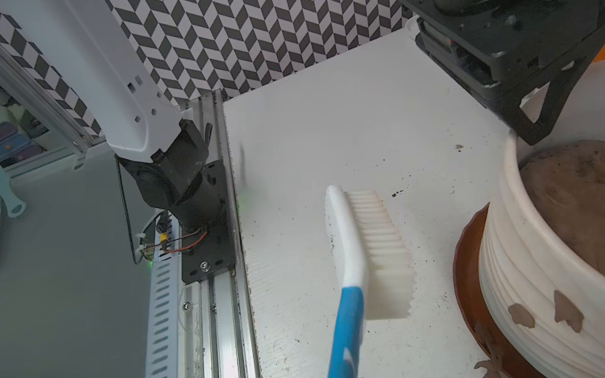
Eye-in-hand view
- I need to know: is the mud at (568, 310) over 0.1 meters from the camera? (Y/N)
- Y
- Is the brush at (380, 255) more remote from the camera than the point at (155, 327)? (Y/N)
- N
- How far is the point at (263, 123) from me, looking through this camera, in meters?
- about 0.552 meters
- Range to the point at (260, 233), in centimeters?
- about 41.7 centimeters
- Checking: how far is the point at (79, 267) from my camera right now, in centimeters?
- about 46.0 centimeters
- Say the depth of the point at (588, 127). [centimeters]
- about 23.6 centimeters
